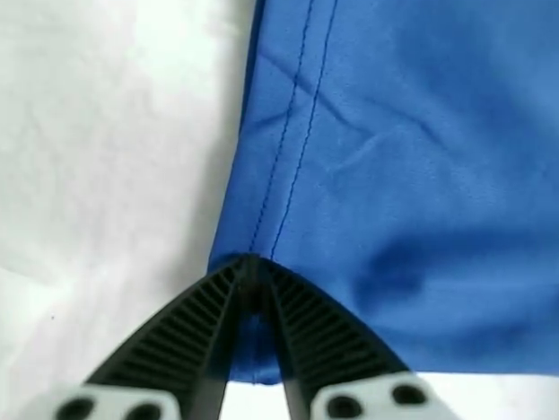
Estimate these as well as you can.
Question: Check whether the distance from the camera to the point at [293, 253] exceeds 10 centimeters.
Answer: yes

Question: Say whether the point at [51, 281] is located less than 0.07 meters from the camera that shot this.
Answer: no

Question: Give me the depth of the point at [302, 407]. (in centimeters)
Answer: 7.9 centimeters.

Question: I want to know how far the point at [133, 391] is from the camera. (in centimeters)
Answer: The camera is 7.6 centimeters from the point at [133, 391].

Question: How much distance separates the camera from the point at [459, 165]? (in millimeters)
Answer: Roughly 136 millimeters from the viewpoint.

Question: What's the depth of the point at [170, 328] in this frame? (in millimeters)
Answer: Maybe 97 millimeters.

